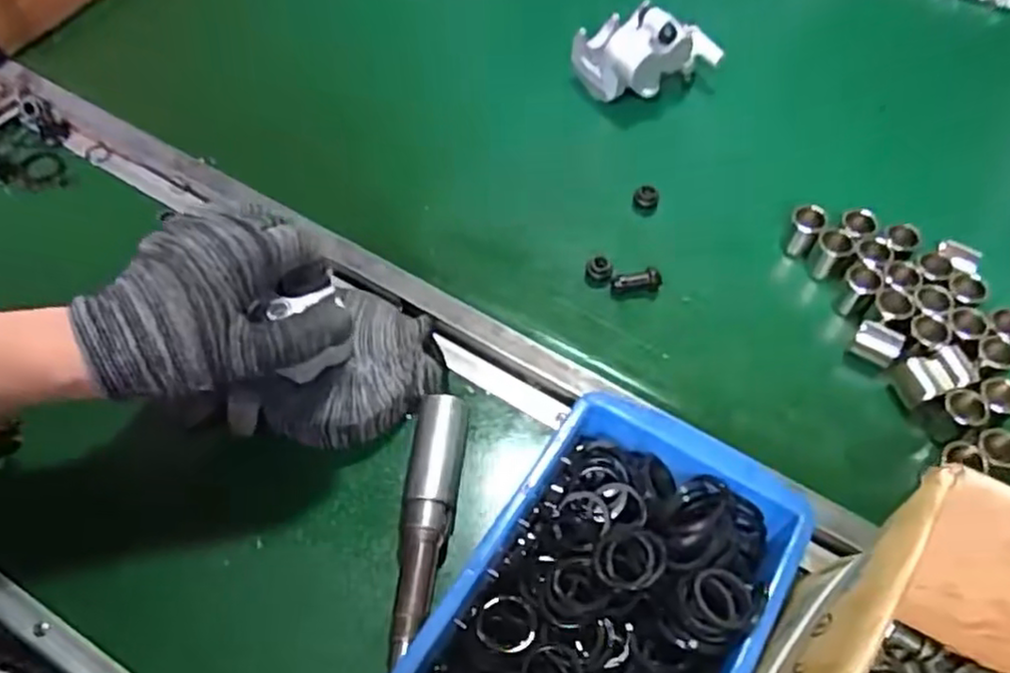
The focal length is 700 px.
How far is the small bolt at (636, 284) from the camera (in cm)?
47.9
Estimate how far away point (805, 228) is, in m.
0.485
